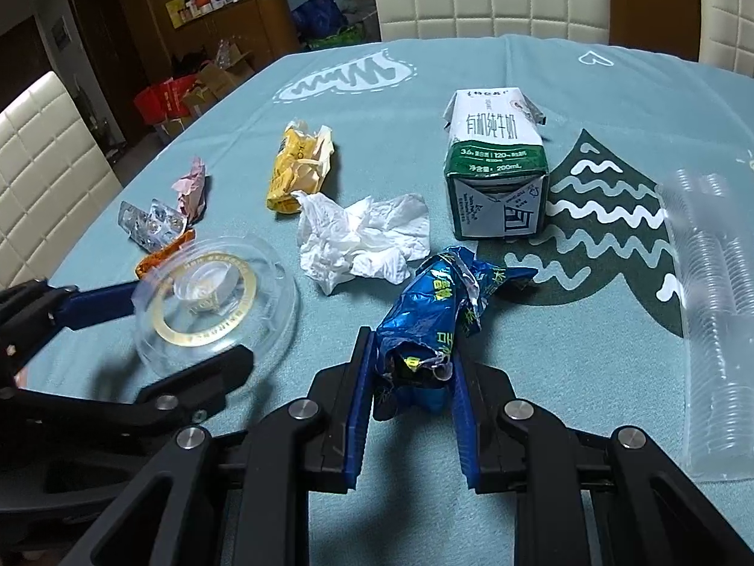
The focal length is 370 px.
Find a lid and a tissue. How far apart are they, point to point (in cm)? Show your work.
Lid: pixel (223, 293), depth ≈ 15.9 cm
Tissue: pixel (370, 239), depth ≈ 16.1 cm
Difference across the image ≈ 7.5 cm
Depth difference = 16.1 − 15.9 = 0.2 cm
Straight-line distance = √(difference across the image² + depth difference²) = √(7.5² + 0.2²) = 7.5 cm
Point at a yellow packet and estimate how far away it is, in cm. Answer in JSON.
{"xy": [303, 160], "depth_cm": 21.8}
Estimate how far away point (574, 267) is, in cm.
16.0
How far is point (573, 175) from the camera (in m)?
0.21
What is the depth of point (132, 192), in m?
0.30
